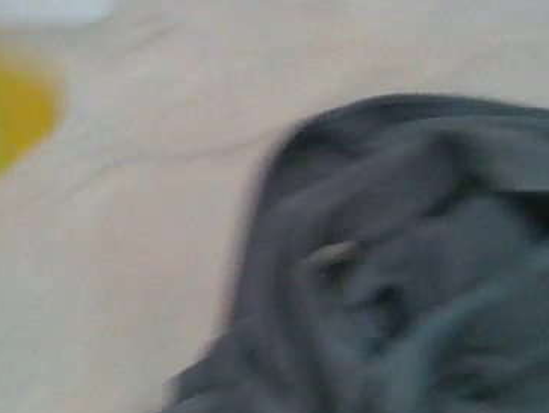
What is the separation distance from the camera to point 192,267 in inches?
15.95

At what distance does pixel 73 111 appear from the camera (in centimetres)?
51.6

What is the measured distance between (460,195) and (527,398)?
3.87 inches

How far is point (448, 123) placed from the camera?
1.121 feet

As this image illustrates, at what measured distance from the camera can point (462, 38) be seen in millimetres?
375

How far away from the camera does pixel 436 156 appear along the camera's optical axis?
0.295 meters

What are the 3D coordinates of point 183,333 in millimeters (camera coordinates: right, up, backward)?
(-61, -85, -390)

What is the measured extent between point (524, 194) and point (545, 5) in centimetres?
14.5

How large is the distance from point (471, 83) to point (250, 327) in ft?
0.632

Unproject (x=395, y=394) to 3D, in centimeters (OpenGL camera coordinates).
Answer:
(5.2, -8.1, -25.0)

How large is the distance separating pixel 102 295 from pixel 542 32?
334 mm

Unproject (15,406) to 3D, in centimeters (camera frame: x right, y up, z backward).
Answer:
(-19.8, -15.3, -43.4)

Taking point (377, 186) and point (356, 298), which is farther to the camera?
point (377, 186)

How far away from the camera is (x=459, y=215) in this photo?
286 millimetres

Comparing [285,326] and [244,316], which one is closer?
[285,326]

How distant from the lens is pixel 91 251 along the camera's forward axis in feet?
1.482

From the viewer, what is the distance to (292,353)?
0.292 meters

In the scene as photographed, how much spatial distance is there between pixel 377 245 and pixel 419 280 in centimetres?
2.9

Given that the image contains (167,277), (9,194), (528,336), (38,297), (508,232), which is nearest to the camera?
(528,336)

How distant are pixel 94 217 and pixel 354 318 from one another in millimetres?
261

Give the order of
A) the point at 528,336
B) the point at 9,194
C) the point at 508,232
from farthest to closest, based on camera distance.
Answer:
the point at 9,194 → the point at 508,232 → the point at 528,336

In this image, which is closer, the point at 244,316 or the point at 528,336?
the point at 528,336

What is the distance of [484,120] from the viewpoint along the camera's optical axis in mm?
335
